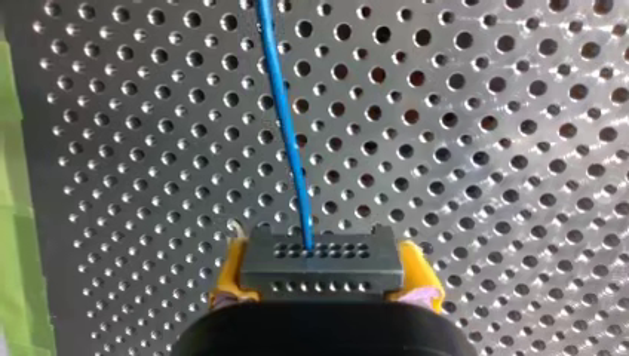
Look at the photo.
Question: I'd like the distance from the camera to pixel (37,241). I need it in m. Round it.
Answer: 0.31 m.

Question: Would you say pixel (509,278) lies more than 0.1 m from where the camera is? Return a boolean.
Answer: True

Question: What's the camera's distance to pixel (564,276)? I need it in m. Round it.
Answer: 0.27 m.

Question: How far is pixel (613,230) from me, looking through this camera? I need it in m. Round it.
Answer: 0.25 m.

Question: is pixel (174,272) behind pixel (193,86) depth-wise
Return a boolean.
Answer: True

